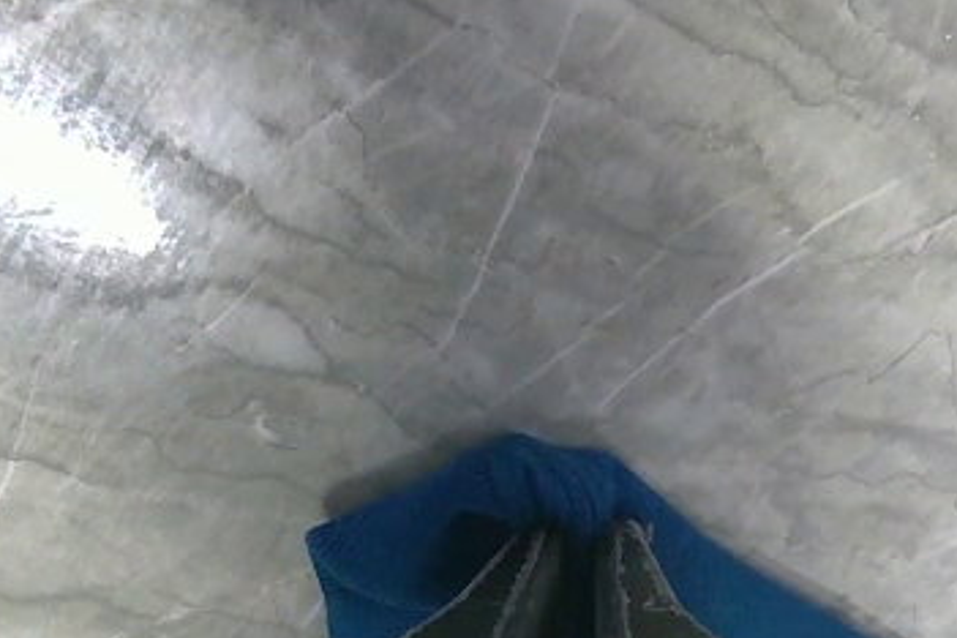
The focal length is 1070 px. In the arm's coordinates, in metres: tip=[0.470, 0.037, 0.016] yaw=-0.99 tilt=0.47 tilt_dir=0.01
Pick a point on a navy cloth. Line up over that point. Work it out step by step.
Navy cloth: pixel (391, 563)
Where the gripper would land: (570, 519)
Gap right in the picture ≈ -0.025 m
Gap up in the picture ≈ -0.002 m
Picture right, in the arm's axes = (cos(yaw), sin(yaw)) = (cos(-0.99), sin(-0.99)) = (0.549, -0.836)
Picture up, in the arm's axes = (-sin(yaw), cos(yaw)) = (0.836, 0.549)
Move = gap right * picture right + gap up * picture up = -0.025 * (0.549, -0.836) + (-0.002) * (0.836, 0.549) = (-0.015, 0.020) m
Target = tip + move = (0.470, 0.037) + (-0.015, 0.020) = (0.455, 0.057) m
Length of the move = sqrt((-0.015)^2 + 0.020^2) = 0.025 m
Lined up to begin with (within 0.02 m)? 0.025 >= 0.02, so no
